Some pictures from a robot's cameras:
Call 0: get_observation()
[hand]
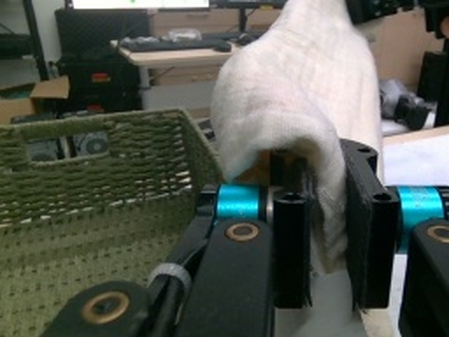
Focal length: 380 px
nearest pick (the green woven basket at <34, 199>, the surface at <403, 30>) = green woven basket at <34, 199>
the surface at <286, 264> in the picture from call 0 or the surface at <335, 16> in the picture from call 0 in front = surface at <286, 264> in the picture from call 0
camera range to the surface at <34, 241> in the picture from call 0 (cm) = 43.7
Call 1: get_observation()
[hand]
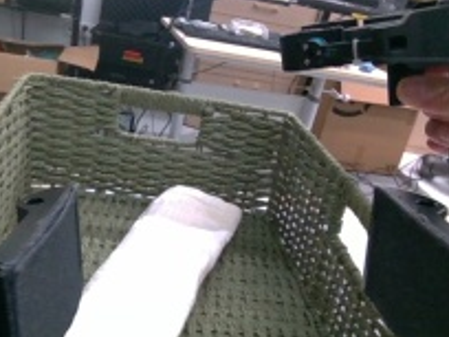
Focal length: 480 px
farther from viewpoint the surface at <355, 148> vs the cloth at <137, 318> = surface at <355, 148>
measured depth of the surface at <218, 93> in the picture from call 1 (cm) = 211.8
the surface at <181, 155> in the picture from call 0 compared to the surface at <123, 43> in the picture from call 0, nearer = surface at <181, 155> in the picture from call 0
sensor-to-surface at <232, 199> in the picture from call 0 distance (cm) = 8.7
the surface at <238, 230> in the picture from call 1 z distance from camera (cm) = 47.3
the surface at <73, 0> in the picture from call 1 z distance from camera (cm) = 290.8
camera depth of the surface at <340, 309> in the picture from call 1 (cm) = 34.1
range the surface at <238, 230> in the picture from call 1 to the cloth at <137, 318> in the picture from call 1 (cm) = 18.3
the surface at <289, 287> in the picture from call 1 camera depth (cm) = 41.1
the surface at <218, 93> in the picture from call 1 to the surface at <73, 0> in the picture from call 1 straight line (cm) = 138.6
